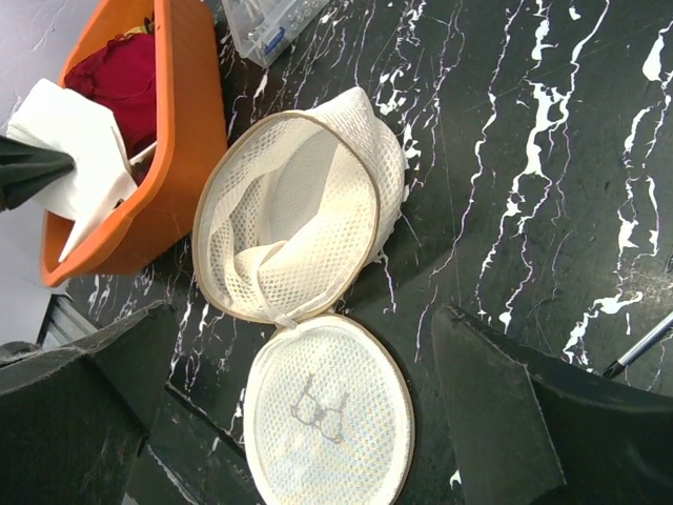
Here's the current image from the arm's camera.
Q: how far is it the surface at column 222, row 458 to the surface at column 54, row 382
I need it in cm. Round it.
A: That's roughly 38 cm.
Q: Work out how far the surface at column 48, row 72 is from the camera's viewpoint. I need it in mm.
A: About 695 mm from the camera.
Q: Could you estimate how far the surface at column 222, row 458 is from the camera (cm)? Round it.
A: Its depth is about 41 cm.
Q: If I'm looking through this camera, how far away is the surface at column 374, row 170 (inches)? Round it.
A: The camera is 12 in from the surface at column 374, row 170.
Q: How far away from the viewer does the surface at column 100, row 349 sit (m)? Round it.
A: Maybe 0.10 m.
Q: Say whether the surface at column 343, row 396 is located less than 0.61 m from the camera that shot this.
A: yes
